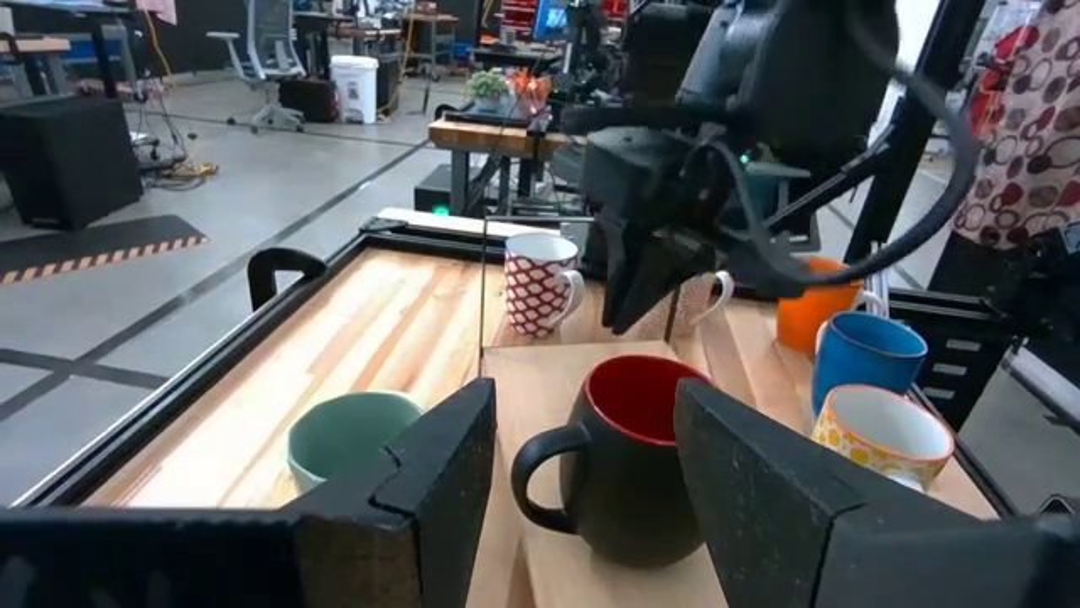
Query: Which way does the teal-green mug at pixel (340, 436) travel if it's shoved outward, away from the photo's middle, right or left?
Result: left
Query: If you removed whichever of the teal-green mug at pixel (340, 436) or the handle at pixel (564, 439) is further right in the image, which would remain?
Result: the teal-green mug
Query: Trimming the image upward from its lower edge, which of the red-and-white patterned mug at pixel (545, 284) or the dark mug at pixel (628, 512) is the last to be trimmed off?
Result: the red-and-white patterned mug
